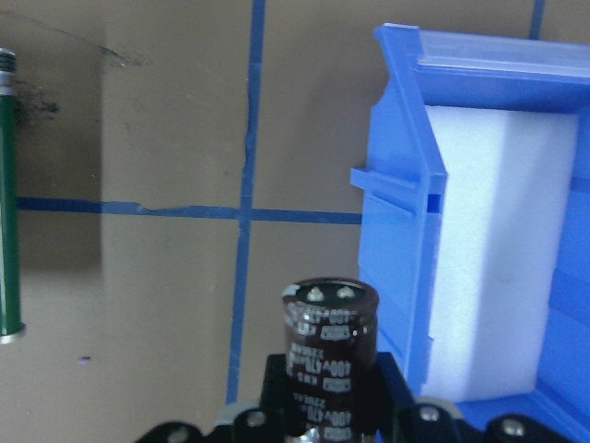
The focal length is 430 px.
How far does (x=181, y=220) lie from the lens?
341 millimetres

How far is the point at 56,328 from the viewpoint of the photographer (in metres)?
0.341

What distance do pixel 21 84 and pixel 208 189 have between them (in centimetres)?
14.9

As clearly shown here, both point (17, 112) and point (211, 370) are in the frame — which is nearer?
point (17, 112)

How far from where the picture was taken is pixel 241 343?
14.65 inches

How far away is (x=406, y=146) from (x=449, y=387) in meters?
0.247

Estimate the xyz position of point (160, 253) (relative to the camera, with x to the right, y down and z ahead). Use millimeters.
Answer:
(-113, 28, 344)

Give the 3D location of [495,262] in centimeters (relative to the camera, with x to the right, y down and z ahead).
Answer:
(17.1, 3.8, 37.3)

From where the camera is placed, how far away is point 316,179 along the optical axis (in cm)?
35.3

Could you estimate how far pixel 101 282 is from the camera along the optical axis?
0.340 metres

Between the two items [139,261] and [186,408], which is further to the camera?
[186,408]

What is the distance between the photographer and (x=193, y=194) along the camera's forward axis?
339 millimetres

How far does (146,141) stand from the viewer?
0.324 meters

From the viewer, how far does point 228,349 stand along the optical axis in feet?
1.219

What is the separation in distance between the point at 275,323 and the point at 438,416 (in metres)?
0.273

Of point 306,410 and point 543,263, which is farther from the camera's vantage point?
point 543,263

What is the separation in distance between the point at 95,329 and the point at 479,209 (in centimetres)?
33.4

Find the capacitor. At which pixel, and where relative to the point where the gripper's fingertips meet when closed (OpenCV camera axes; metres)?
[330, 356], offset (-0.002, -0.019, -0.034)

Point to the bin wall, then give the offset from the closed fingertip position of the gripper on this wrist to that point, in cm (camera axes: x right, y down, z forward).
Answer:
(407, 212), offset (5.2, -6.4, 9.3)
